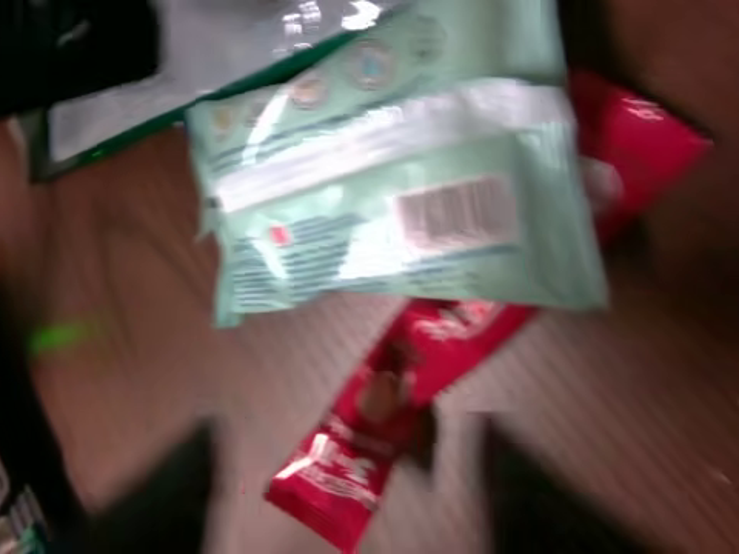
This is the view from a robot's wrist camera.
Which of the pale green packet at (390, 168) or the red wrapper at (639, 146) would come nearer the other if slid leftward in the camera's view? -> the red wrapper
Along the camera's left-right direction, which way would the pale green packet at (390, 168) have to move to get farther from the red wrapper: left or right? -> left
